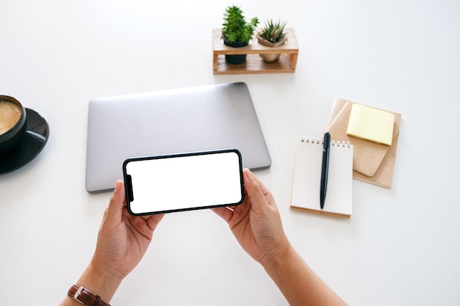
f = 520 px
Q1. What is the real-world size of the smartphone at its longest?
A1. Approximately 16.3 cm.

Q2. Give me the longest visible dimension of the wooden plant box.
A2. Roughly 16.2 cm.

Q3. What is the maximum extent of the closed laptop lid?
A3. That's around 28.9 cm.

